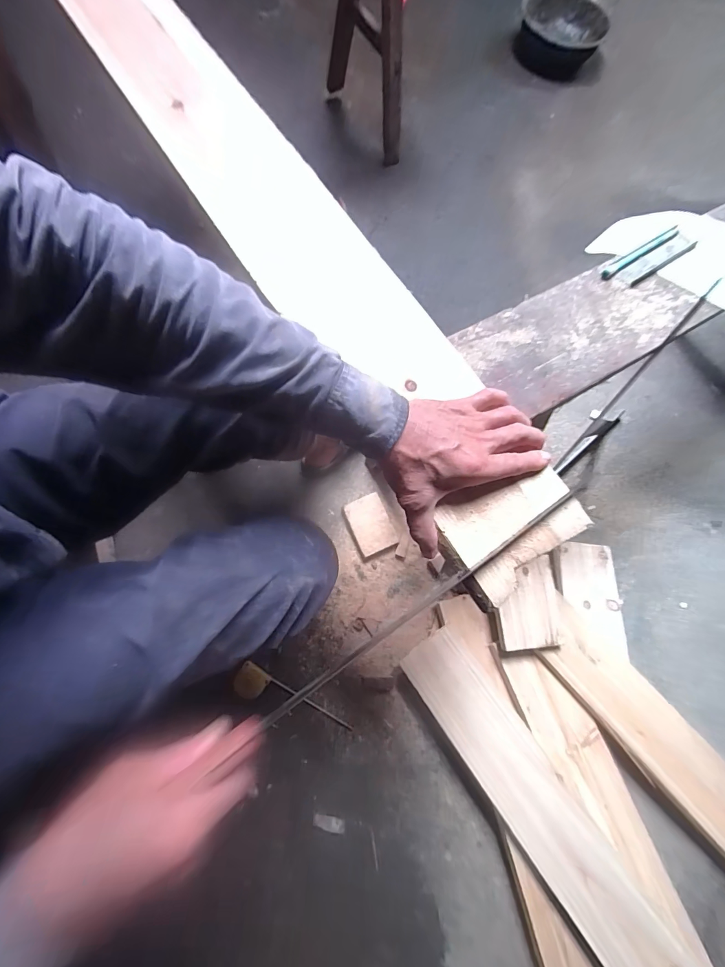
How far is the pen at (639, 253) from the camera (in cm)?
50.5
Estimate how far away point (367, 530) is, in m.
0.818
